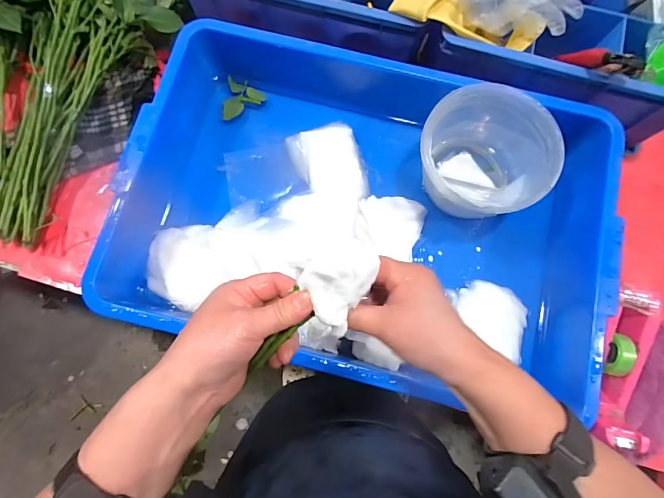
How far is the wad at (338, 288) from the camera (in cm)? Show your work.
Endpoints: (361, 242), (317, 319)
Actual span ~ 6.8 cm
Apparent span = sqrt((361 - 317)**2 + (319 - 242)**2) = 89 px
Focal length ~ 370 px
Depth = focal length * actual span / apparent span = 370 * 6.8 / 89 = 28.3 cm
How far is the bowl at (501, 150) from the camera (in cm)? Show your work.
Endpoints: (419, 150), (564, 150)
Actual span ~ 19.7 cm
Apparent span = 564 - 419 = 145 px
Depth = focal length * actual span / apparent span = 370 * 19.7 / 145 = 50.3 cm
